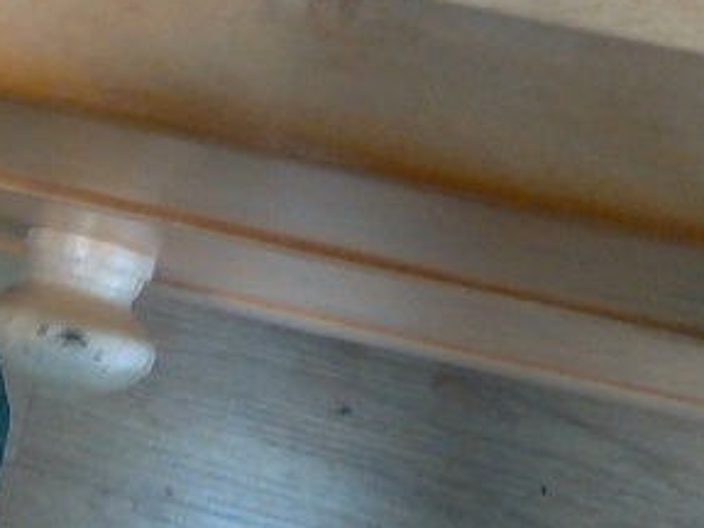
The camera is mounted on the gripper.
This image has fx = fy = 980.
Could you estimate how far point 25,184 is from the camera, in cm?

11.1

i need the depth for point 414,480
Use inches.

17.9

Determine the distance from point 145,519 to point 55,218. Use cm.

36.5

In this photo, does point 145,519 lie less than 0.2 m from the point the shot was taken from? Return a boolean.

False

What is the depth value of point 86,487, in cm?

45.3

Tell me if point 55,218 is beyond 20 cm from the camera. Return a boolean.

False

